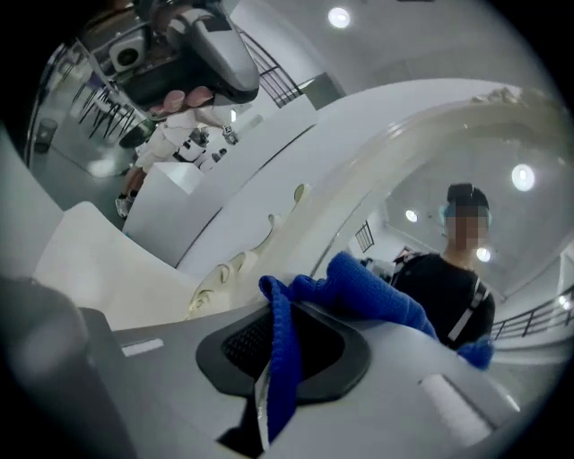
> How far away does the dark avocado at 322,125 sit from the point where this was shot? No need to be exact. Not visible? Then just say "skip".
skip
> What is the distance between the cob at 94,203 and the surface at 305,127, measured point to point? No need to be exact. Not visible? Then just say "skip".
skip
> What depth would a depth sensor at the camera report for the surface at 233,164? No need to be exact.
Roughly 35 inches.
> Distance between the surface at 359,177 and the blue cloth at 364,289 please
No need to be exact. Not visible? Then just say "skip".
Roughly 5 inches.
